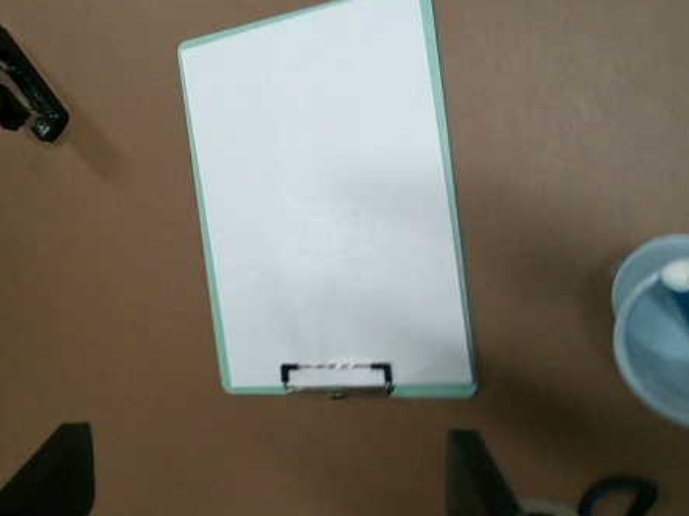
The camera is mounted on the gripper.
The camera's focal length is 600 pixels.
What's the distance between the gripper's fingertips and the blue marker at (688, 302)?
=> Roughly 248 mm.
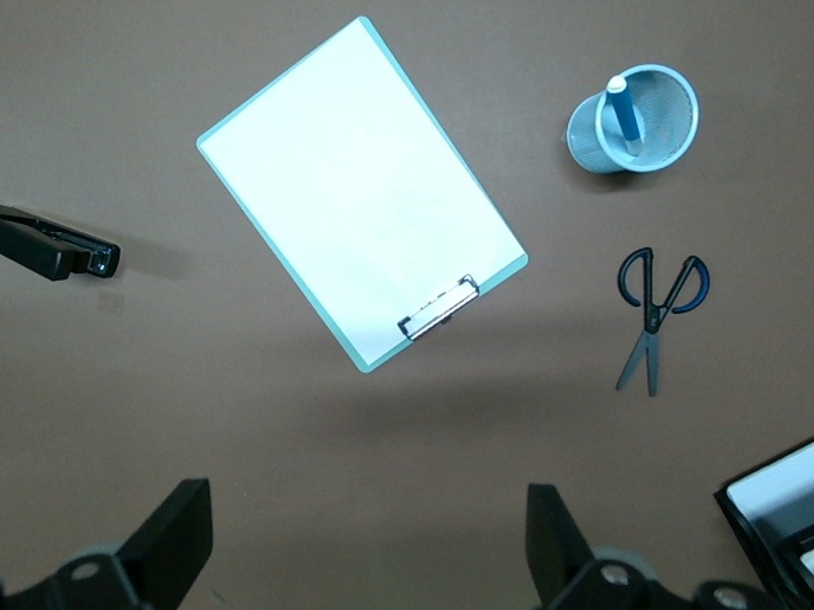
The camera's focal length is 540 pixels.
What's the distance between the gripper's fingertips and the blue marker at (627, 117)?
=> Roughly 446 mm.
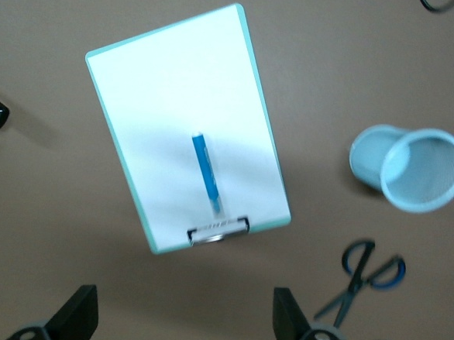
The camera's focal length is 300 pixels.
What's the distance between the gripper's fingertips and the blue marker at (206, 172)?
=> Roughly 273 mm.
